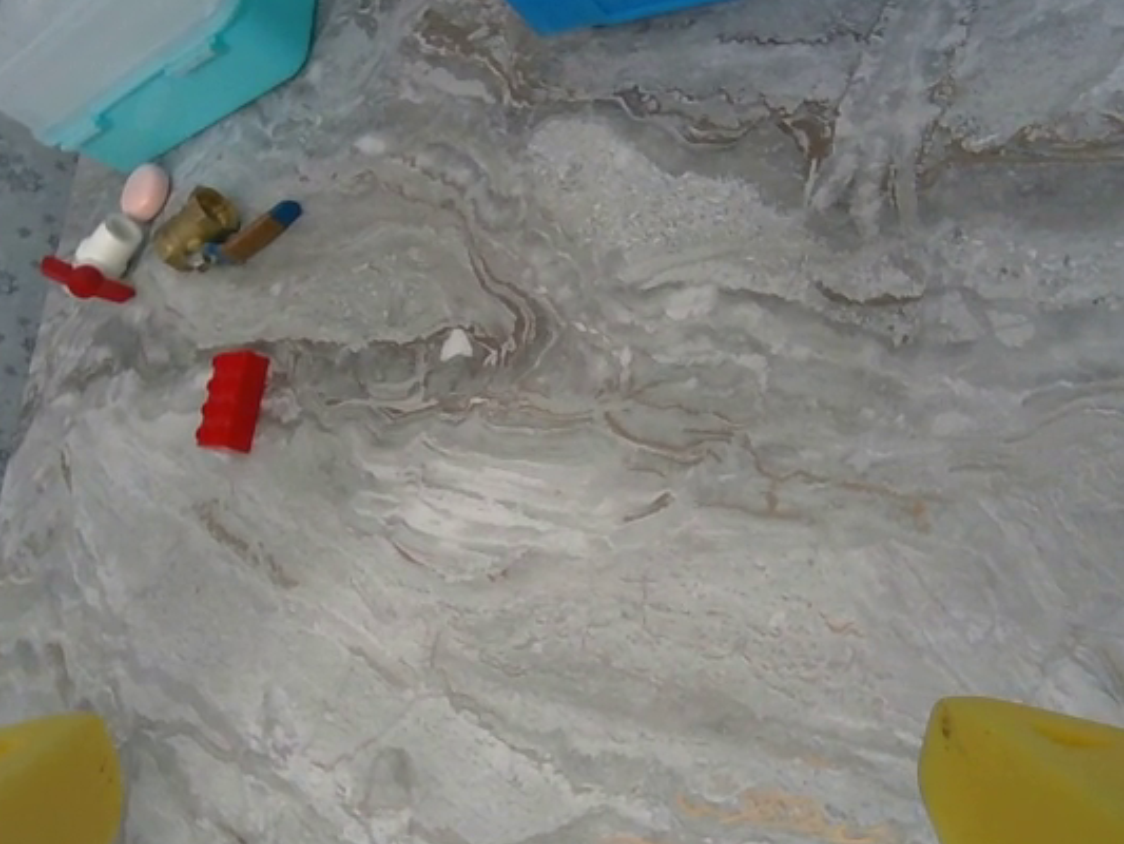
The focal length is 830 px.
Is the red lego located at (239, 370) less than 7 centimetres wide? True or false?
True
Tell me the move, in the camera's own directions (left/right, up/down, forward/back), that brings the brass fitting located at (205, 220) to where the red lego located at (239, 370) is.
4.5 centimetres to the right / 11.1 centimetres down / 6.2 centimetres back
